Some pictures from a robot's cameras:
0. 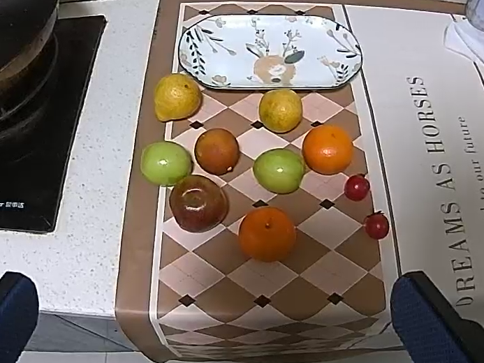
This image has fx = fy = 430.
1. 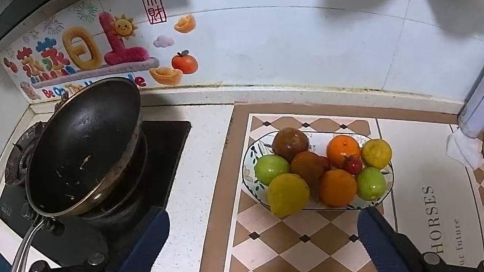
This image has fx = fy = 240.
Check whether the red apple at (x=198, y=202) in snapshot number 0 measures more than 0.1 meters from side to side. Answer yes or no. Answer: no
